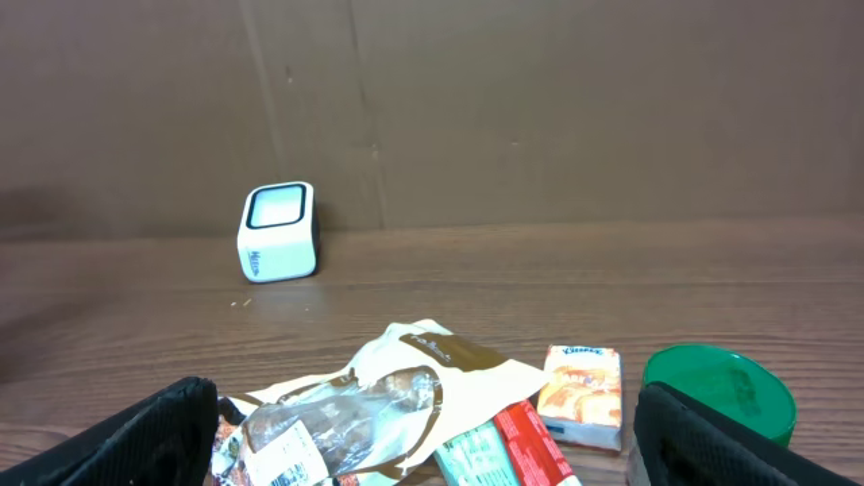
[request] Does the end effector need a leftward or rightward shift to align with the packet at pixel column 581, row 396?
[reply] right
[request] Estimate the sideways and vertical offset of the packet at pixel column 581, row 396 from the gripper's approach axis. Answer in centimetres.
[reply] right by 10.2 centimetres / down by 14.5 centimetres
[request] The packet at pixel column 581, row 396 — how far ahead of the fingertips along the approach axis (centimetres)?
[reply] approx. 15.2 centimetres
